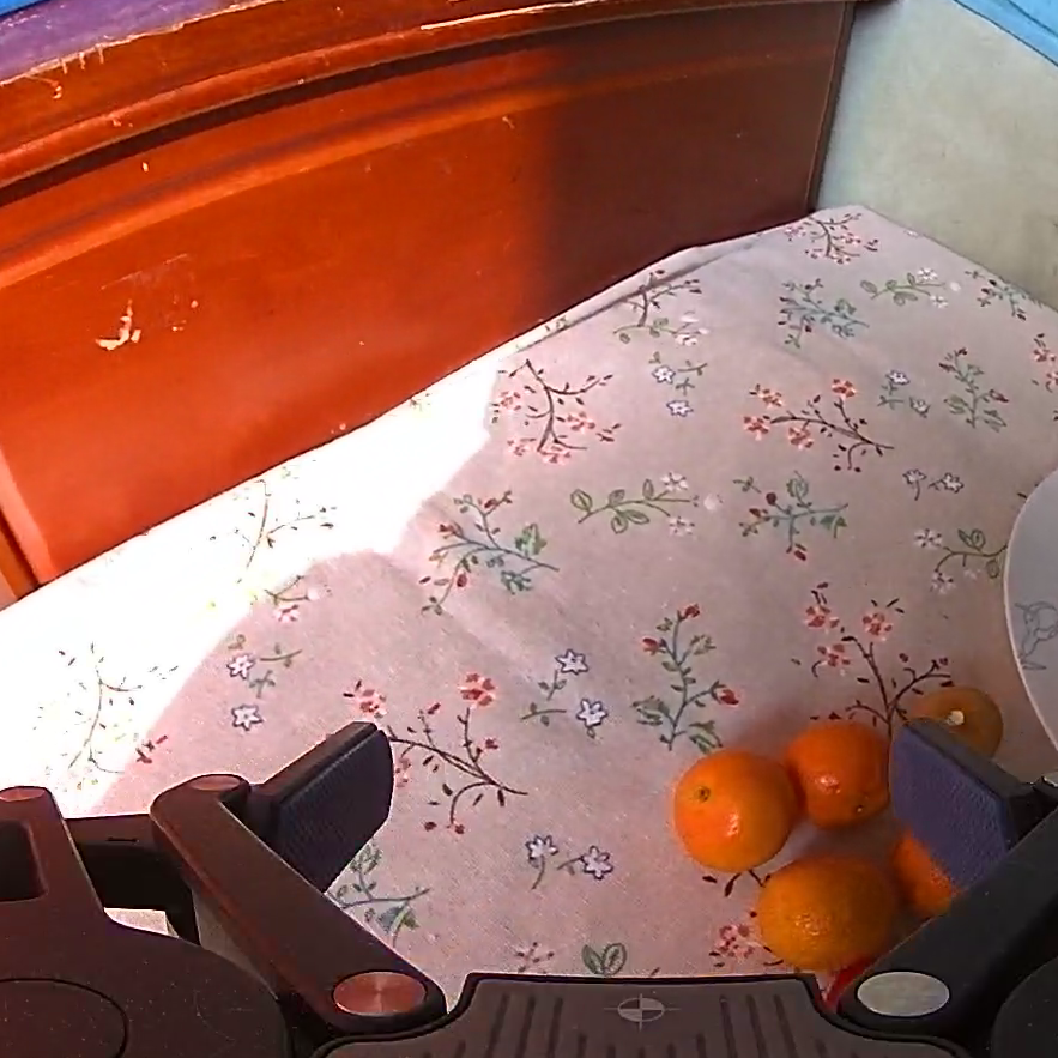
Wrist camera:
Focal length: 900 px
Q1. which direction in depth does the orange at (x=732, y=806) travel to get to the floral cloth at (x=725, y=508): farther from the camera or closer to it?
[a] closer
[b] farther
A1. b

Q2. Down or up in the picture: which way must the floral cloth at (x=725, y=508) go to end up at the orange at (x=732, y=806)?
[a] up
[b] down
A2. b

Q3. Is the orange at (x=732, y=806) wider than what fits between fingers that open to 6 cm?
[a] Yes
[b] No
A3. b

